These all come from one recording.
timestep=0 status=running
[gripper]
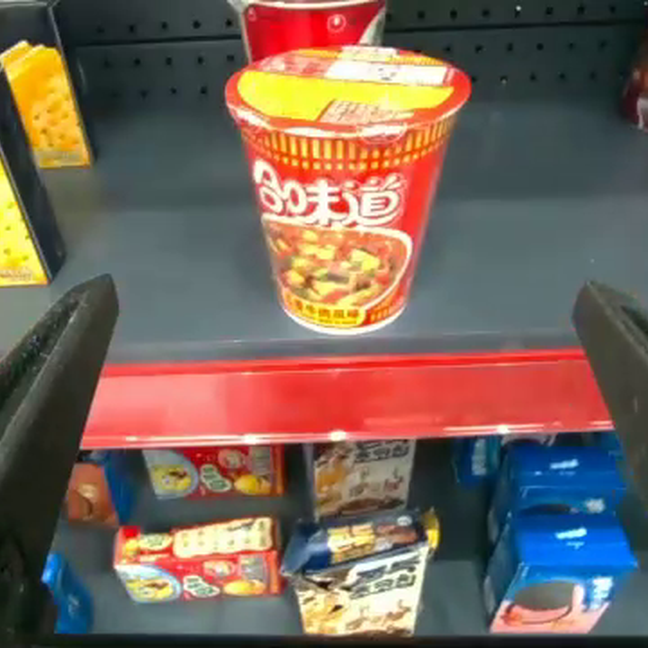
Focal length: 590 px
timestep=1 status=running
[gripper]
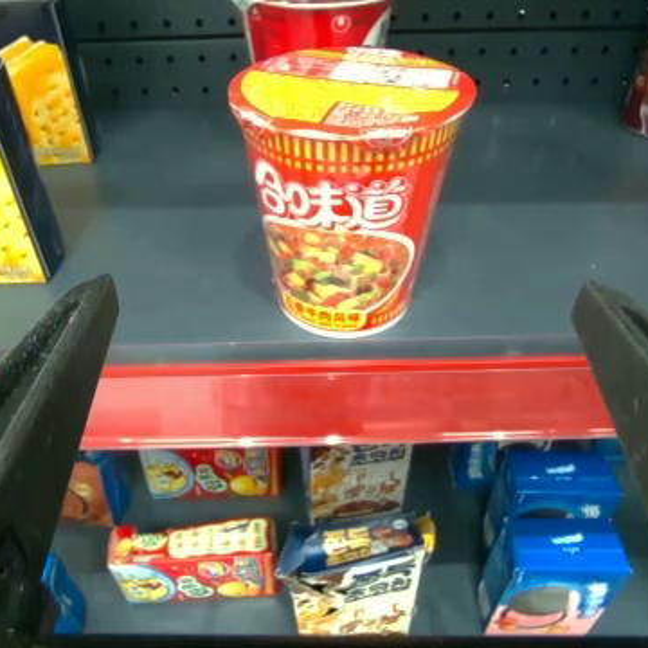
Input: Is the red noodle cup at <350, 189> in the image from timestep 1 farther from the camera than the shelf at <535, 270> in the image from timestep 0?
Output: No.
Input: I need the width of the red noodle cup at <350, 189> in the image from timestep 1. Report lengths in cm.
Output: 7.1 cm.
